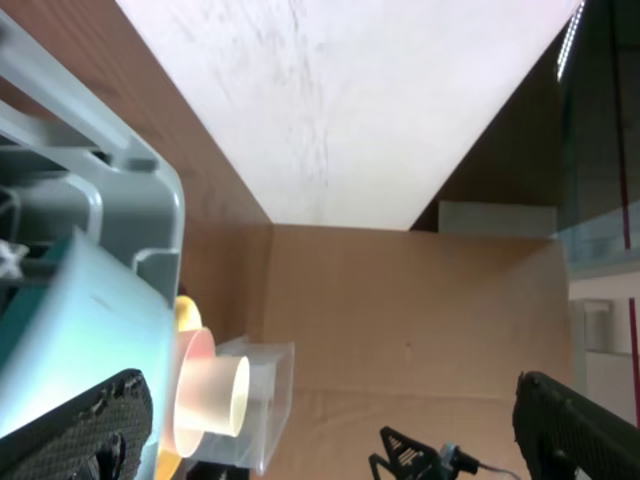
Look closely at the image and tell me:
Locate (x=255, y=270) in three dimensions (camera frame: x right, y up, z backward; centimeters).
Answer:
(-13.9, -6.5, -94.4)

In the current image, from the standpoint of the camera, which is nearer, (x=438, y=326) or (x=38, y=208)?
(x=38, y=208)

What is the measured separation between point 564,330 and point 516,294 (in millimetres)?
146

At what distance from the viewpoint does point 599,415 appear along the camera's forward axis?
7.0 cm

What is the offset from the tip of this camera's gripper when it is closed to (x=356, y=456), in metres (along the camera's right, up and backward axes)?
(0.088, -0.490, -0.945)

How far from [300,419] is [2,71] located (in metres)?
1.060

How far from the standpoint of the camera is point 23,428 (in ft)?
0.224

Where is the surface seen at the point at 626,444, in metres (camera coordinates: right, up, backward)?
(0.045, -0.030, -0.061)

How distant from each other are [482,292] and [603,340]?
2729 mm

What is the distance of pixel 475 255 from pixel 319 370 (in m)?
0.495

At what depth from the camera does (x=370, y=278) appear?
3.651 ft

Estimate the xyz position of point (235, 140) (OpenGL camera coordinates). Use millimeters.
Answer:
(-117, 137, -603)

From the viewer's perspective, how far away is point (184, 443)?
0.402 m

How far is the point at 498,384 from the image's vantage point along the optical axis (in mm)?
1052

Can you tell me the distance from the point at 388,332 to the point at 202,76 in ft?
2.686

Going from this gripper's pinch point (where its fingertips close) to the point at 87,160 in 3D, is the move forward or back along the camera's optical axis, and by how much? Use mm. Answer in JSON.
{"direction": "forward", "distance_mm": 98}

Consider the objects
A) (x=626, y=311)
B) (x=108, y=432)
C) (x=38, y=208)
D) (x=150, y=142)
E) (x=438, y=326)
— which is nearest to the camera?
(x=108, y=432)

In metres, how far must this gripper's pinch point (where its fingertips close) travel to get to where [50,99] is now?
0.123

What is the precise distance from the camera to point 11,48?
0.377 feet

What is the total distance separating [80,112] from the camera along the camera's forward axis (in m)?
0.147

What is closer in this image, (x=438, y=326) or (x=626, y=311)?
(x=438, y=326)

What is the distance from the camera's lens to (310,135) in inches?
22.38

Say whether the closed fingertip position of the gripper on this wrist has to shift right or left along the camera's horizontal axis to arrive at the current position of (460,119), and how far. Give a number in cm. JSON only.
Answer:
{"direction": "right", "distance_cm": 16.3}

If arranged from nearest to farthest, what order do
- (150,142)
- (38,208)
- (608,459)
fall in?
1. (608,459)
2. (38,208)
3. (150,142)

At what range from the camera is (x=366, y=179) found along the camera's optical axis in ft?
2.424

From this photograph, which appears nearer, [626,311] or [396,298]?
[396,298]

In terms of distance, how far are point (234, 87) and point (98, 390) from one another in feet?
1.357
